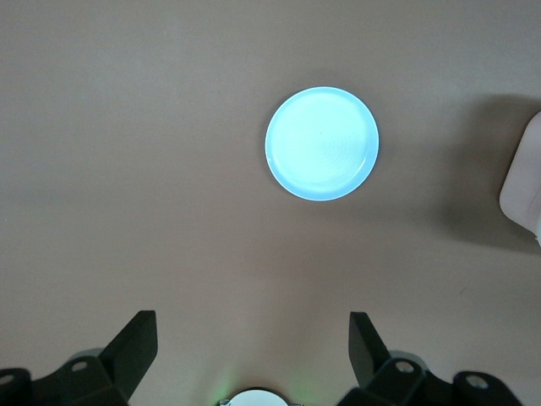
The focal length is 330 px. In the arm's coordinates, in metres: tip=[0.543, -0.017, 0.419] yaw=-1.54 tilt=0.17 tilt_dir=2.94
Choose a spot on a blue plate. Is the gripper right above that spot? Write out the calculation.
Blue plate: pixel (322, 143)
Where the gripper would land: (276, 182)
Gap right in the image ≈ 0.078 m
Gap up in the image ≈ 0.066 m
Image right, in the arm's axes = (cos(yaw), sin(yaw)) = (cos(-1.54), sin(-1.54)) = (0.031, -1.000)
Image up, in the arm's axes = (-sin(yaw), cos(yaw)) = (1.000, 0.031)
Move = gap right * image right + gap up * image up = 0.078 * (0.031, -1.000) + 0.066 * (1.000, 0.031) = (0.068, -0.076) m
New position = tip + move = (0.543, -0.017) + (0.068, -0.076) = (0.611, -0.093) m
Length of the move = sqrt(0.068^2 + (-0.076)^2) = 0.102 m
Lined up (within 0.02 m)? 0.102 >= 0.02, so no
